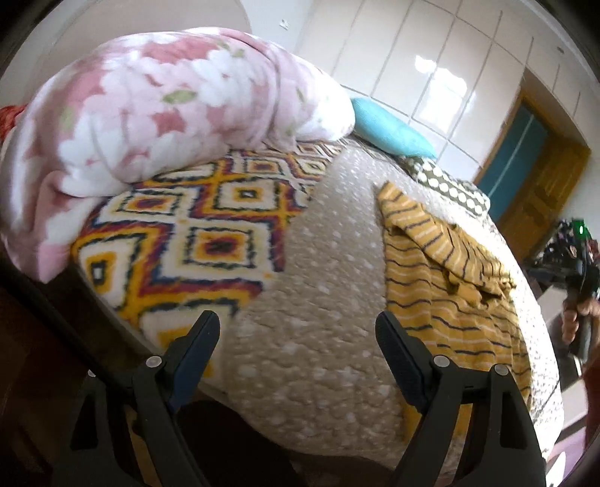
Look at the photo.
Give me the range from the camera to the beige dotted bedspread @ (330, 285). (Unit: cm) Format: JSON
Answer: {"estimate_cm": 25.4}
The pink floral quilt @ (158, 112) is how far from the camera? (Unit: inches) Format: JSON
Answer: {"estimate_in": 8.7}
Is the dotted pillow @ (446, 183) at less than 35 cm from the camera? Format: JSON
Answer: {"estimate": false}
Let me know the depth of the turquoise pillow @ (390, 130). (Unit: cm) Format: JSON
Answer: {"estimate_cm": 75.5}
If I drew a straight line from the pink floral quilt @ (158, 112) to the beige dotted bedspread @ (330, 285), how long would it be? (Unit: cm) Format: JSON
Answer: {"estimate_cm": 31.4}
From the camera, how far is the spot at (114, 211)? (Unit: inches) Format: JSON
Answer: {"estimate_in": 8.4}
